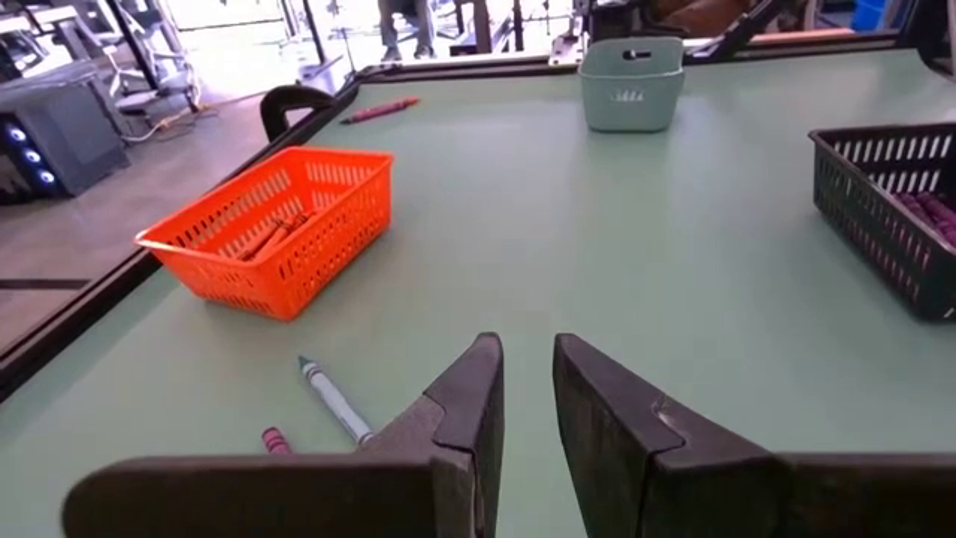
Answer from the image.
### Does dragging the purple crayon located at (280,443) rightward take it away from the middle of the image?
no

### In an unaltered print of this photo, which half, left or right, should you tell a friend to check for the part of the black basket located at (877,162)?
right

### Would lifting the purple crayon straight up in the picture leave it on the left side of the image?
yes

